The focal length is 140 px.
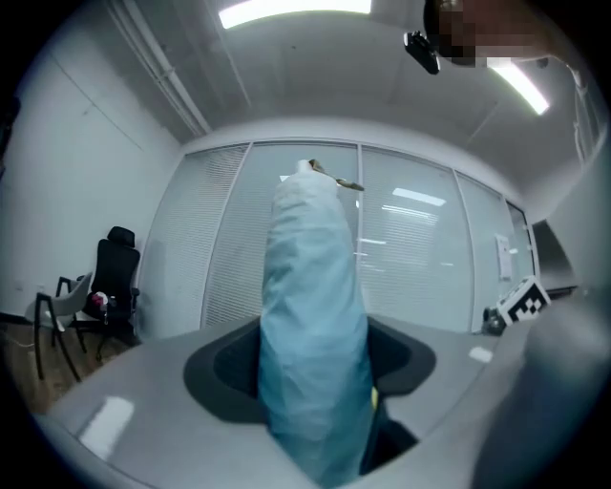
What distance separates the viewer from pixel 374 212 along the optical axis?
1008 millimetres

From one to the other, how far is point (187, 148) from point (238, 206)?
1569mm

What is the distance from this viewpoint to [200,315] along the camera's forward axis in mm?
891

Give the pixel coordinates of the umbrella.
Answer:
[312,314]

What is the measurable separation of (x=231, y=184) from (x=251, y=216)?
1.419 ft

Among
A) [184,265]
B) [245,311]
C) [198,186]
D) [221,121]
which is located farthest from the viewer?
[221,121]

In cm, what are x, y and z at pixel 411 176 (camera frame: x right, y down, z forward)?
(95.5, -62.0, 107.9)

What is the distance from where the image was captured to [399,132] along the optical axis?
123.3 centimetres

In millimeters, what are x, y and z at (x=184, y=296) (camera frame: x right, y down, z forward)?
(-1020, 440, 943)

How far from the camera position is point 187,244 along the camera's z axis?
1.063 m

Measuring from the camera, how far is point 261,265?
3.172 ft

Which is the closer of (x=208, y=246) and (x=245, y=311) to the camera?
(x=245, y=311)

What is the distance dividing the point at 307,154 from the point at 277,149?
32.3 centimetres

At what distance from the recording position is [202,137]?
1.482m

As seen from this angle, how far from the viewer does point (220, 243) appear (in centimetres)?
103.6

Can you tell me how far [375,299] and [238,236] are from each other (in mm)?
1076

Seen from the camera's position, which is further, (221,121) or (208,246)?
(221,121)

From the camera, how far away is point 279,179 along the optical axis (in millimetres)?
1150
